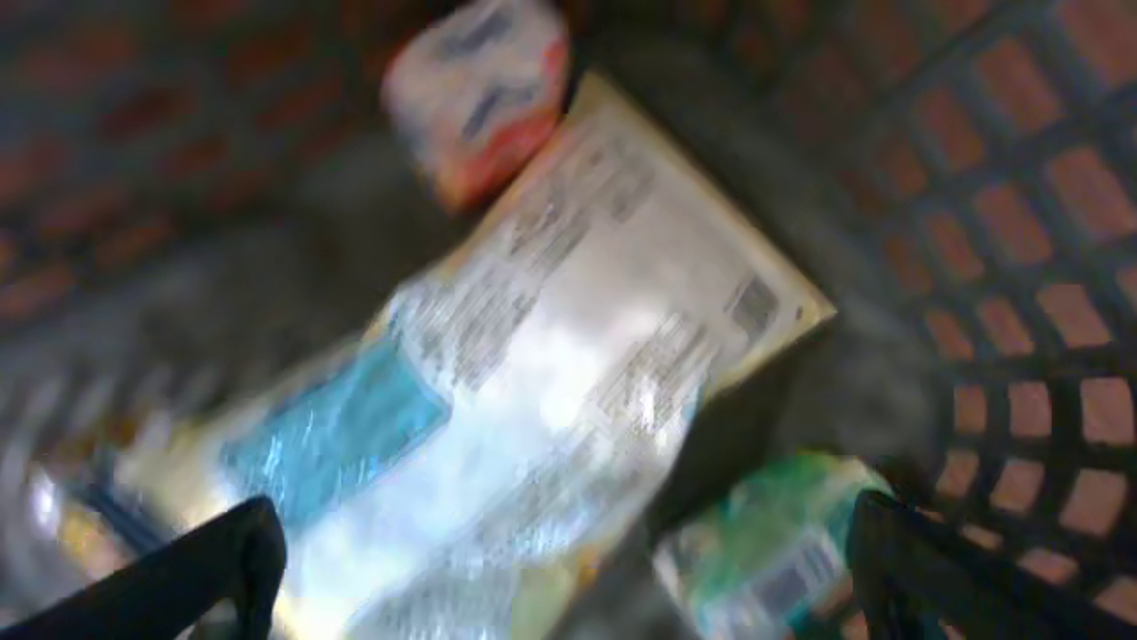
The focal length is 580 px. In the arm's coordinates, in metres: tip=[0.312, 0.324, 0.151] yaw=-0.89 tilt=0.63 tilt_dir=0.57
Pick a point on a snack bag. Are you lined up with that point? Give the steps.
Snack bag: at (475, 77)
Spot straight below the gripper: (546, 477)
Offset right in the image ≈ -0.024 m
Offset up in the image ≈ 0.112 m
Image right, in the arm's axes = (cos(yaw), sin(yaw)) = (cos(-0.89), sin(-0.89)) = (0.629, -0.777)
Image up, in the arm's axes = (-sin(yaw), cos(yaw)) = (0.777, 0.629)
Move = offset right × image right + offset up × image up = -0.024 × (0.629, -0.777) + 0.112 × (0.777, 0.629) = (0.072, 0.089) m
Goal = tip + move = (0.312, 0.324) + (0.072, 0.089) = (0.384, 0.413) m
Distance to move = √(0.072² + 0.089²) = 0.114 m
Lined up (within 0.02 m)? 0.114 ≥ 0.02, so no
